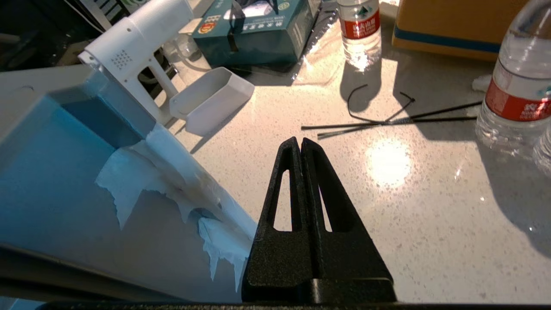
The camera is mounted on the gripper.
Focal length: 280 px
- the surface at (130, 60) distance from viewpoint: 47.4 centimetres.
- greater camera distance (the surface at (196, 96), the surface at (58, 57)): The surface at (58, 57).
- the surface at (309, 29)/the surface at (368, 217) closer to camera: The surface at (368, 217).
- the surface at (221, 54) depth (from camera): 62.3 centimetres.
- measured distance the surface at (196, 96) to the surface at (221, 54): 11.8 centimetres.
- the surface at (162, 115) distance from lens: 58.7 centimetres.
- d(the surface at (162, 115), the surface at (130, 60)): 13.8 centimetres.
